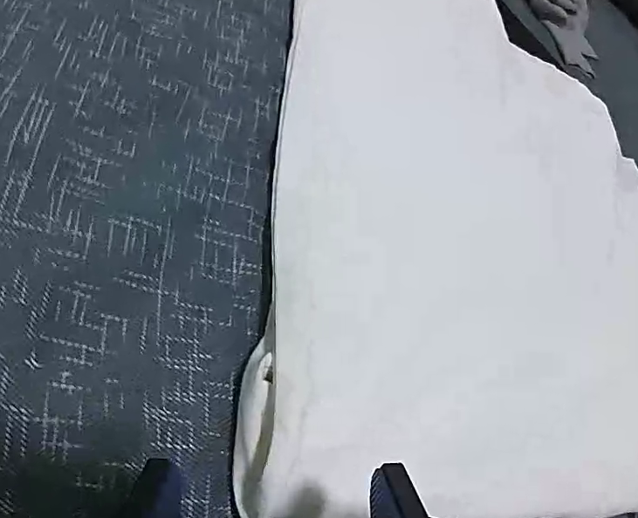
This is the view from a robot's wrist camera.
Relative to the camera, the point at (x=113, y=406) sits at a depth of 14.3 centimeters.
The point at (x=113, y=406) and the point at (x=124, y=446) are 1.2 centimeters apart.
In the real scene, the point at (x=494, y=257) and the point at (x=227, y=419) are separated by 18.2 centimeters, point to point.
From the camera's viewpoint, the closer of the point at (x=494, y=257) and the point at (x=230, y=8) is the point at (x=230, y=8).
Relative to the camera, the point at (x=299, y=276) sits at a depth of 20.0 centimeters.
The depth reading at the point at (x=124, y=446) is 14.0 centimeters.
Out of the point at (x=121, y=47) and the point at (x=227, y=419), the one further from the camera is the point at (x=121, y=47).
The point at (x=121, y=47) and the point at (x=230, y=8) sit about 6.8 centimeters from each other.
